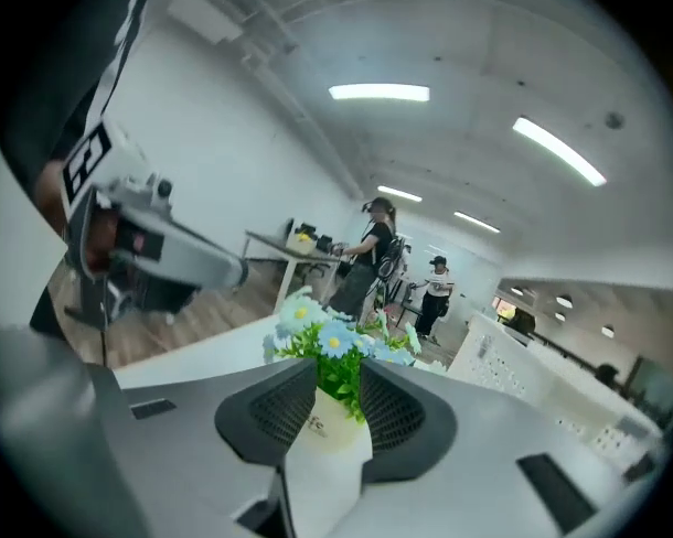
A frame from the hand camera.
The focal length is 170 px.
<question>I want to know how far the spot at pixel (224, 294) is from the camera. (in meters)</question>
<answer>1.693 m</answer>
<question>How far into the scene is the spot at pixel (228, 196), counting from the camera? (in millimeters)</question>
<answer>2410 mm</answer>
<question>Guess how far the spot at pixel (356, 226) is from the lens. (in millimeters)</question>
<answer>5734 mm</answer>
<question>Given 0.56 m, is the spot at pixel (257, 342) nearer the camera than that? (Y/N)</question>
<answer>Y</answer>
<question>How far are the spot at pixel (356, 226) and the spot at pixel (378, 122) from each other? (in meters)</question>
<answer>3.310 m</answer>
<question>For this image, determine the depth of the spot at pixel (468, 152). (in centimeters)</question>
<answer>245.3 cm</answer>
